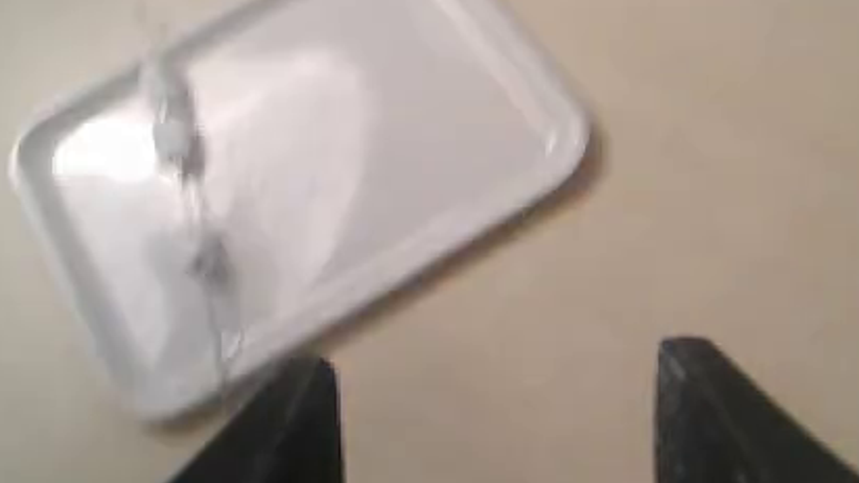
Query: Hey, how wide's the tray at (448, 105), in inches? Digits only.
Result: 10.0
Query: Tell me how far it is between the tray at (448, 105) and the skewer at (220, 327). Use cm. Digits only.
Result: 15.0
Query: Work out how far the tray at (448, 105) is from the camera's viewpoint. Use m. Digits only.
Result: 0.507
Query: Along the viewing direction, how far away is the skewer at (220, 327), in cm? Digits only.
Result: 48.2
